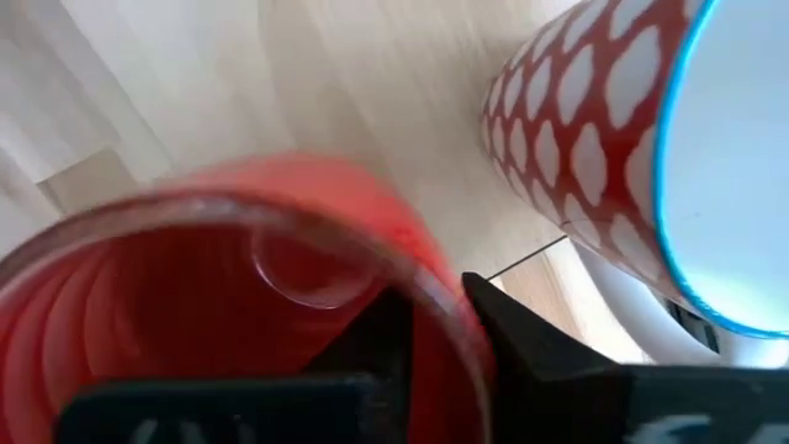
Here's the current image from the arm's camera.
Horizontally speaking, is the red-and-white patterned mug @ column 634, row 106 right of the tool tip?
yes
